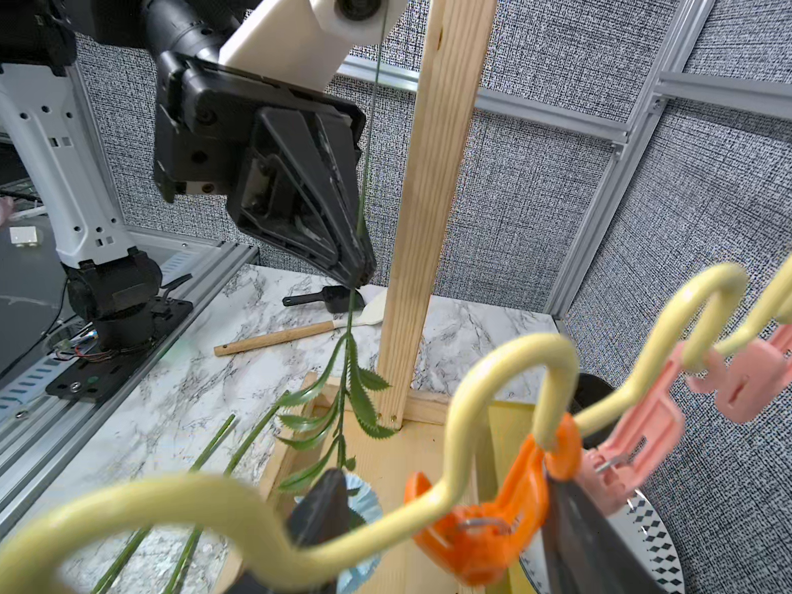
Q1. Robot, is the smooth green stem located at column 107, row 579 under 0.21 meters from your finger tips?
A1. no

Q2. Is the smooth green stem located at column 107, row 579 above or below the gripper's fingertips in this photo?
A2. In the photo, the smooth green stem located at column 107, row 579 is below the gripper's fingertips.

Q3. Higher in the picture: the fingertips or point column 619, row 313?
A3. Point column 619, row 313 is higher in the picture.

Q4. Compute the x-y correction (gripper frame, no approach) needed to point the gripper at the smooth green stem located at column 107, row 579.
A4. You'd move 31.1 centimeters to the left and 27.2 centimeters down.

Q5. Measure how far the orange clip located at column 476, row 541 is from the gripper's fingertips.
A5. Something like 1.7 centimeters.

